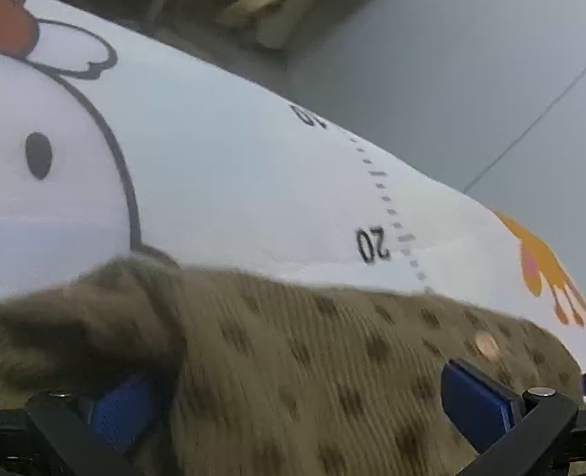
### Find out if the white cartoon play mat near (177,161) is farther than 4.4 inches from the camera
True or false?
true

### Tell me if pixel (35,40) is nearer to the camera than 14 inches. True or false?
true

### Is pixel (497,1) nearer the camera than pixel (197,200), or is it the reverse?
pixel (197,200)

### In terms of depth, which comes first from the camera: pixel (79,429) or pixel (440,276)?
pixel (79,429)

